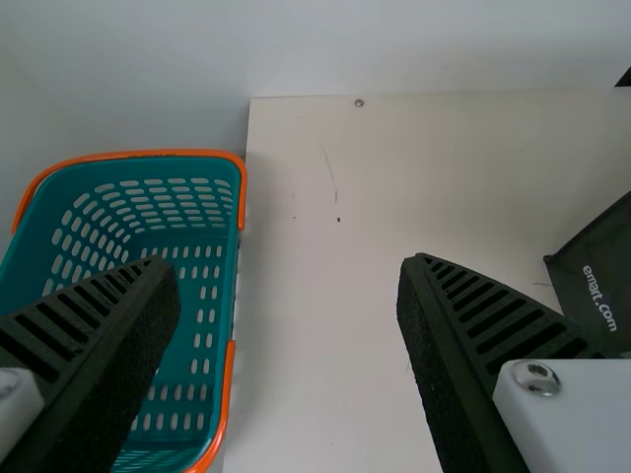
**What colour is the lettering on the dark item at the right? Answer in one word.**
White

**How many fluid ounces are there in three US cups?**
There are 24 US fluid ounces in three US cups.

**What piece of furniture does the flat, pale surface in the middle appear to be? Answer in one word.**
Table

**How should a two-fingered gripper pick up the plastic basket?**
Pinch its rim firmly and lift slowly so that it stays level.

**Quick one: depth of the teal basket at pixel (188, 297) (centimeters)? Leave out the unit.**
60

**Is the camera more than 70 centimetres away from the bag at pixel (601, 281)? Yes or no?**
No

